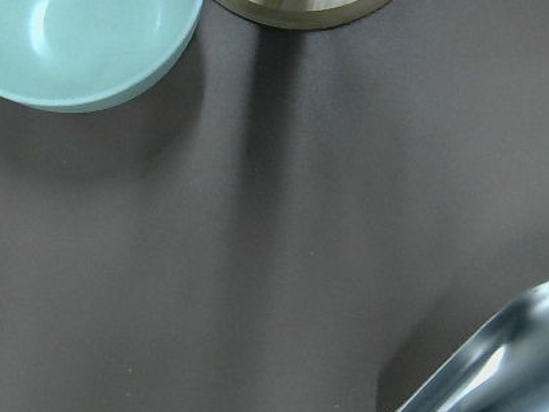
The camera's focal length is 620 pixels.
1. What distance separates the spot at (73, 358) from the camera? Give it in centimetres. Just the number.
31.0
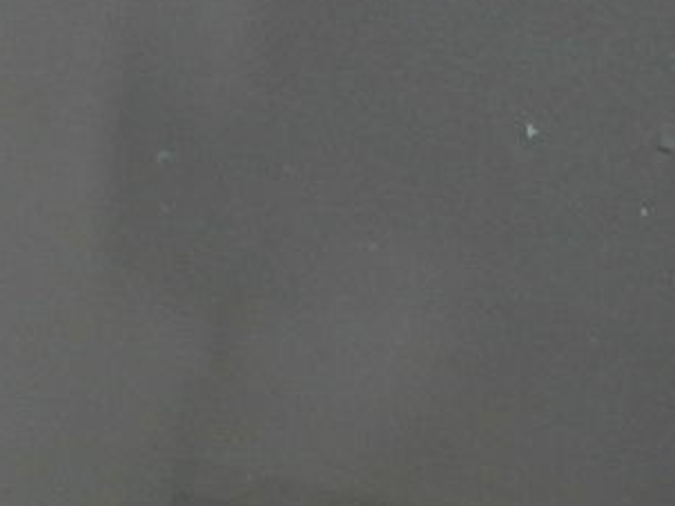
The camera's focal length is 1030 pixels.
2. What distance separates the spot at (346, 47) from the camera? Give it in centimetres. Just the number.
26.2
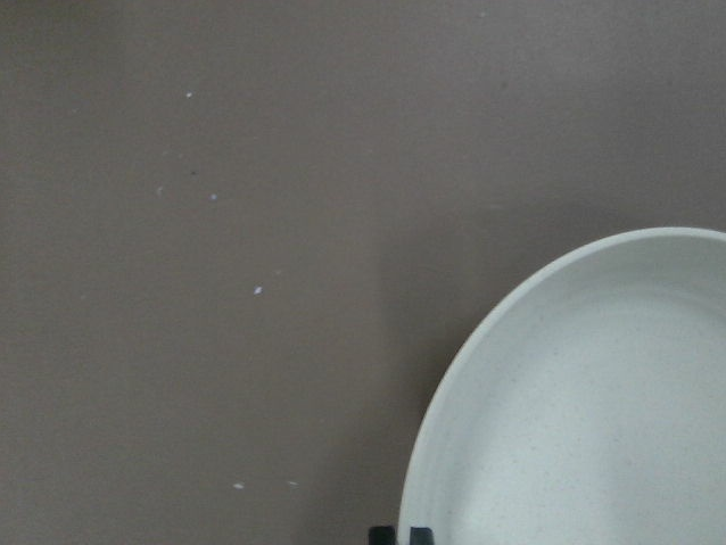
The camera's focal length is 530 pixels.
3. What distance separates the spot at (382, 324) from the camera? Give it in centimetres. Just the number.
19.0
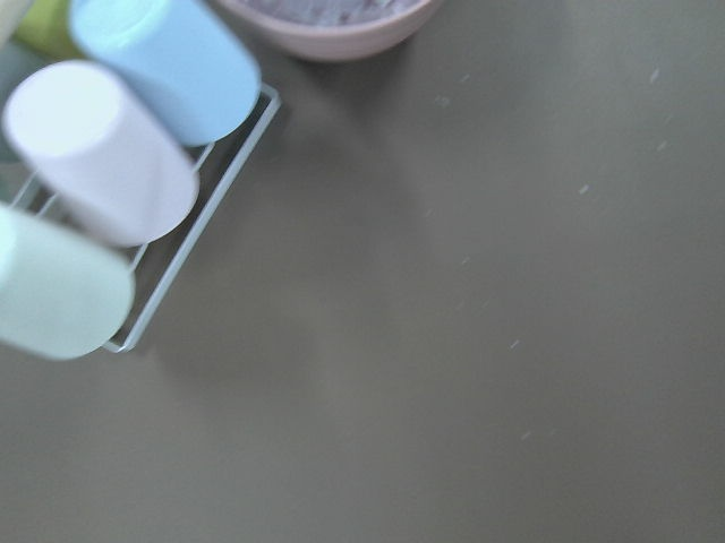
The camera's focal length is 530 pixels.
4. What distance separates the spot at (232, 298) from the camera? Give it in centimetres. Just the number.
39.1
